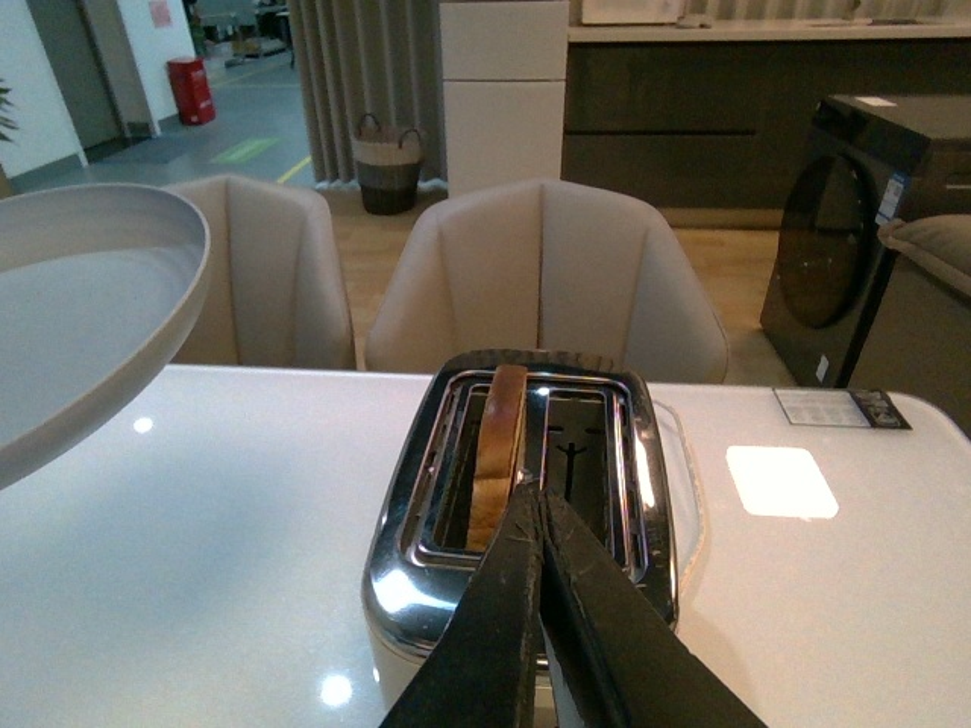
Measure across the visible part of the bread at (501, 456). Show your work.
True span ~ 2.1 cm
Edges: (477, 453), (516, 459)
Span in the image = sqrt((516 - 477)**2 + (459 - 453)**2) = 39 px
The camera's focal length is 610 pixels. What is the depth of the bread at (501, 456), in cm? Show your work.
Distance = focal length * true span / span in the image = 610 * 2.1 / 39 = 32.8 cm
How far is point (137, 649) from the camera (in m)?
0.46
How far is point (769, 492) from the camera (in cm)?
60.1
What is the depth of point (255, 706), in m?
0.43
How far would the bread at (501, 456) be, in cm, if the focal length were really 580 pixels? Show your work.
Distance = focal length * true span / span in the image = 580 * 2.1 / 39 = 31.2 cm
